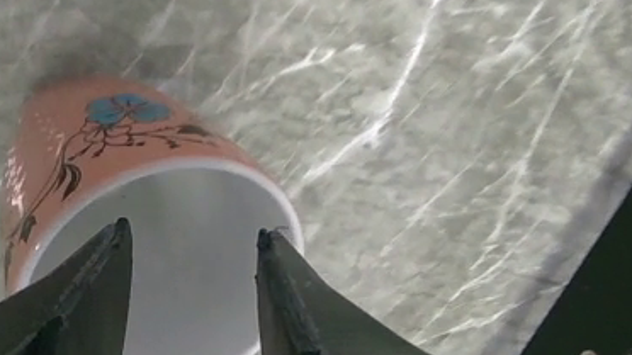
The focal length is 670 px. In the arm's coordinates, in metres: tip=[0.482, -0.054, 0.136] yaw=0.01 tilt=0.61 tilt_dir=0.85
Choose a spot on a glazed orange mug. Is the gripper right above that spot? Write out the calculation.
Glazed orange mug: pixel (107, 148)
Going straight down, the gripper lands at: (77, 89)
Offset right in the picture: about -0.010 m, after correcting for the viewing angle (in raw pixels, the point is right of the landing spot)
Offset up in the picture: about 0.010 m, after correcting for the viewing angle (in raw pixels, the point is below the landing spot)
Picture right, in the arm's axes = (cos(yaw), sin(yaw)) = (cos(0.01), sin(0.01)) = (1.000, 0.010)
Picture up, in the arm's axes = (-sin(yaw), cos(yaw)) = (-0.010, 1.000)
Move = offset right * picture right + offset up * picture up = -0.010 * (1.000, 0.010) + 0.010 * (-0.010, 1.000) = (-0.010, 0.010) m
Target = tip + move = (0.482, -0.054) + (-0.010, 0.010) = (0.472, -0.044) m
Distance to move = sqrt((-0.010)^2 + 0.010^2) = 0.014 m
Lined up (within 0.02 m)? 0.014 < 0.02, so yes
